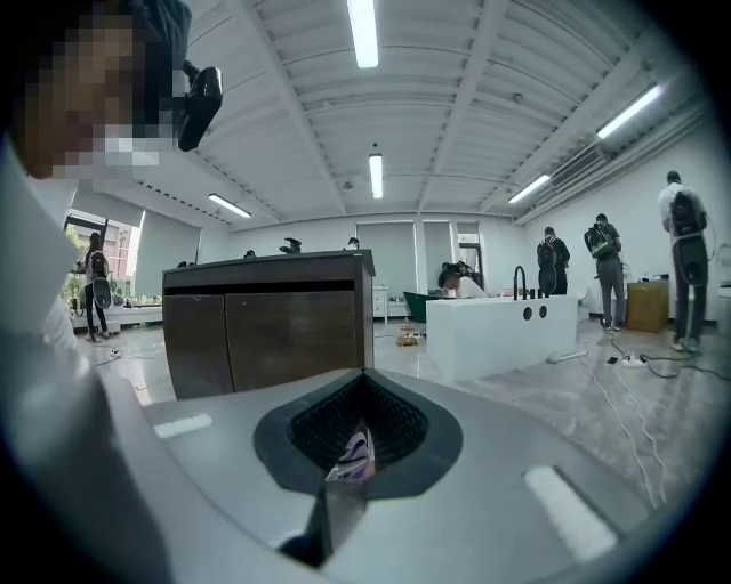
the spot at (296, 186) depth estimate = 127 in
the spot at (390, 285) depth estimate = 172 in
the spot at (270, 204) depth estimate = 149 in
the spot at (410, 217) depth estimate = 173 in
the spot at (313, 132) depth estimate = 75 in
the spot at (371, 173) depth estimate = 99 in
